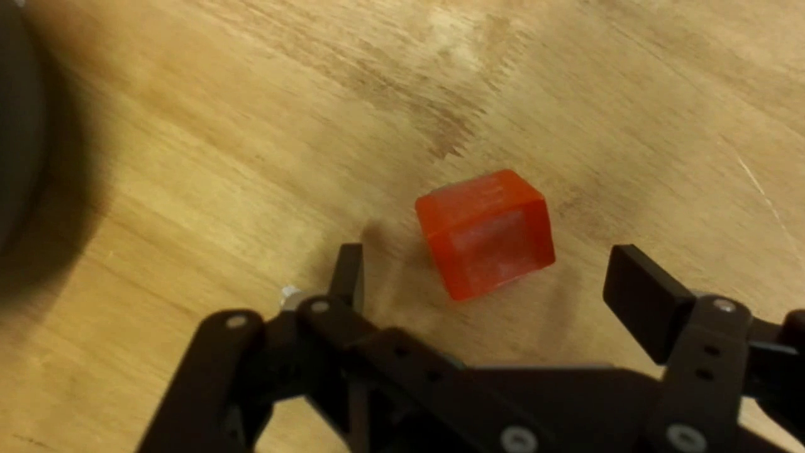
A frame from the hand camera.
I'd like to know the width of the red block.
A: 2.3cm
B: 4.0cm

B

